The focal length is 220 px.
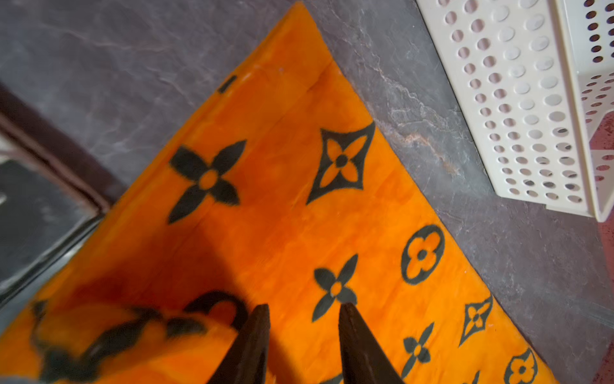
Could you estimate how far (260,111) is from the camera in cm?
13.1

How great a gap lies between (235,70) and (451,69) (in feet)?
0.651

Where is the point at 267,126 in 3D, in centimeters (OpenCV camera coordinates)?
(-2.5, -3.9, 13.6)

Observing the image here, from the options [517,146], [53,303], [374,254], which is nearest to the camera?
[53,303]

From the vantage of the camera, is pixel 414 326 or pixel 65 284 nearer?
pixel 65 284

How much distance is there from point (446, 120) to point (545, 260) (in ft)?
1.051

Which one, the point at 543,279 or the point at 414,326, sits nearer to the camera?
the point at 414,326

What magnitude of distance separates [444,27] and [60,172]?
0.280 meters

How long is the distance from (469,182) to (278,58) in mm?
247

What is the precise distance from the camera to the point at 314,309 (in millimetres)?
173

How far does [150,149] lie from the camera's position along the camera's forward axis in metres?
0.127

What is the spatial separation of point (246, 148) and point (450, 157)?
216 mm

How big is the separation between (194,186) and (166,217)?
2.2cm

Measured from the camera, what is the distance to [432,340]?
0.768 feet

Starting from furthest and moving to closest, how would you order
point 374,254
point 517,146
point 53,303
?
point 517,146 > point 374,254 > point 53,303

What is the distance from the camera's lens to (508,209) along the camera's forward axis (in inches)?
11.51

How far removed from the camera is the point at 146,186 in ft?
0.369

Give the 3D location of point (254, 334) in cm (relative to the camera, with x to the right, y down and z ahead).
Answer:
(-1.8, 4.6, 7.5)

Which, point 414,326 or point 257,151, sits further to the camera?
point 414,326

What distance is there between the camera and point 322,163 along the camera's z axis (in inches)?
6.24

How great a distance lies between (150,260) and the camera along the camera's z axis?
12.0 cm

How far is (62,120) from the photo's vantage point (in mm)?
110

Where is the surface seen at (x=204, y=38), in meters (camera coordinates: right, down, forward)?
(-0.063, -0.088, 0.131)
